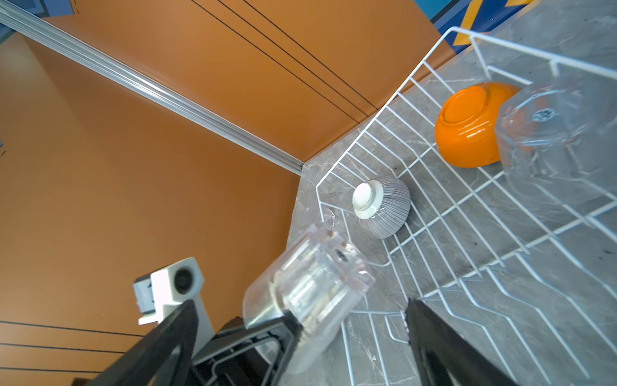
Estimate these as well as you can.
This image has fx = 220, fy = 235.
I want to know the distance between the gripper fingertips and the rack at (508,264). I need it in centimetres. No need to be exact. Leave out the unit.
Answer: 29
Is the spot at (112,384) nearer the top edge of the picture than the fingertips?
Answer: no
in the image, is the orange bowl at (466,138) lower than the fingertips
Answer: no
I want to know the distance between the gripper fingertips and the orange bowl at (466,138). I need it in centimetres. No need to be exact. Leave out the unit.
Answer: 31
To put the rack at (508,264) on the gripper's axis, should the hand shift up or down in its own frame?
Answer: down
